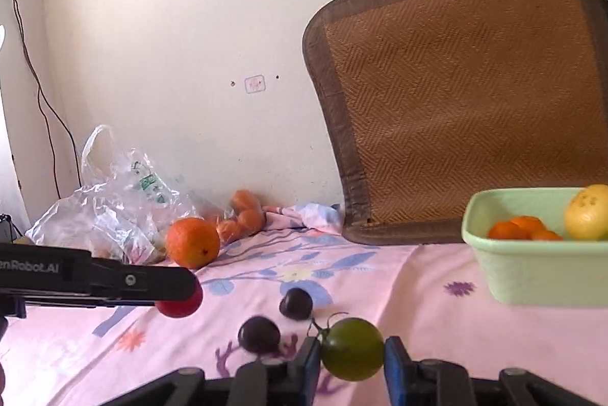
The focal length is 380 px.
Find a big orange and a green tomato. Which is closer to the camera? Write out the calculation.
Big orange: pixel (192, 242), depth ≈ 41.5 cm
Green tomato: pixel (352, 349), depth ≈ 13.7 cm
Compare the depths: 13.7 < 41.5
Closer to the camera: green tomato
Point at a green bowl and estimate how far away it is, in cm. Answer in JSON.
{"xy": [573, 276], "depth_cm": 21.9}
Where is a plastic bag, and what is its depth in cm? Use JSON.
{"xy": [114, 209], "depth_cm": 50.2}
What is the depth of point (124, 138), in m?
0.62
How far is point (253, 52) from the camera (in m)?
0.48
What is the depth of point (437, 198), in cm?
46.8
